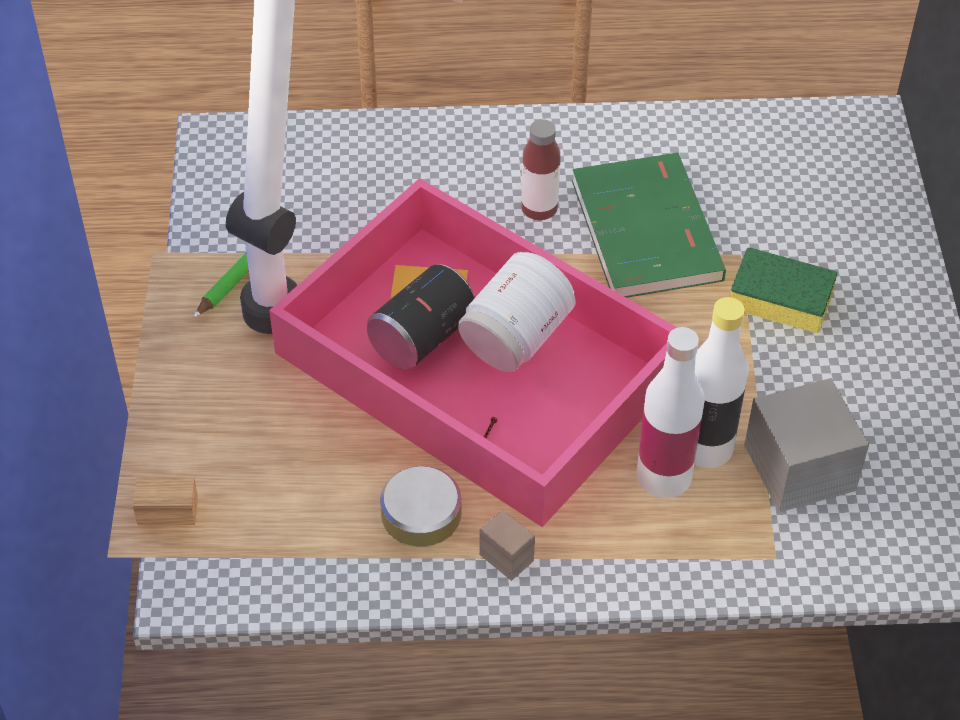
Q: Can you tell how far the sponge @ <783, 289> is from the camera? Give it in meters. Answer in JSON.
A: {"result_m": 2.12}
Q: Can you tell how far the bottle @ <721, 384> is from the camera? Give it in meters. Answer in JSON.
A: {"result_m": 1.90}
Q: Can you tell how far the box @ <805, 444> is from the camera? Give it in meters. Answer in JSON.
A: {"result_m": 1.93}
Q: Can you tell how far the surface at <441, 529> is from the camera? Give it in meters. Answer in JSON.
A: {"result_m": 1.93}
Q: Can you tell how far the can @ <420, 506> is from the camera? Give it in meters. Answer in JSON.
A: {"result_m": 1.94}
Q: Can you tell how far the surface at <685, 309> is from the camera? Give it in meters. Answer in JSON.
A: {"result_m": 2.15}
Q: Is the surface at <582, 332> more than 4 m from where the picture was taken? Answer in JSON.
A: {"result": false}
